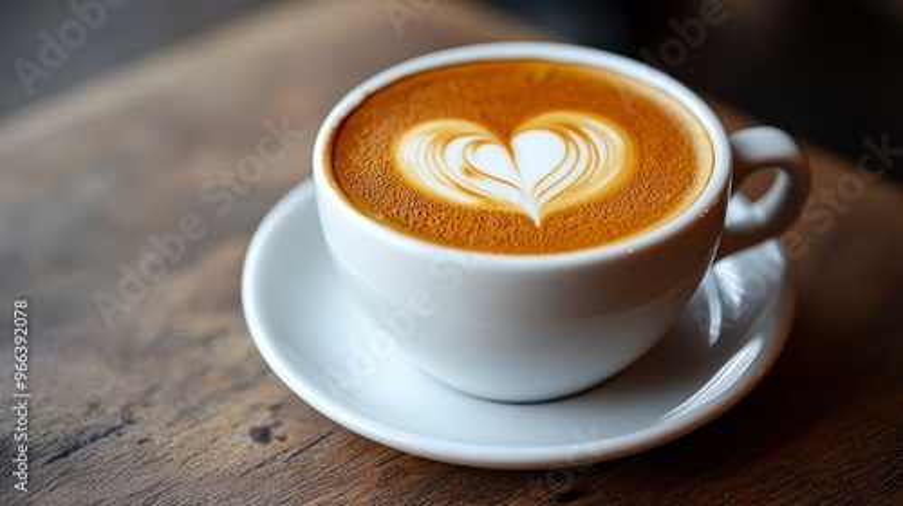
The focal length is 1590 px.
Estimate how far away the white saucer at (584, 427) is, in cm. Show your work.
Opposite edges: (241, 281), (780, 354)
Real size ≈ 12.7 cm
Size in the image = √((780 − 241)² + (354 − 281)²) = 544 px
Distance = focal length × real size ÷ size in the image = 1590 × 12.7 ÷ 544 = 37.1 cm
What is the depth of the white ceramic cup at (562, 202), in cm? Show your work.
Opposite edges: (316, 196), (808, 196)
Real size ≈ 10.7 cm
Size in the image = 808 − 316 = 492 px
Distance = focal length × real size ÷ size in the image = 1590 × 10.7 ÷ 492 = 34.6 cm
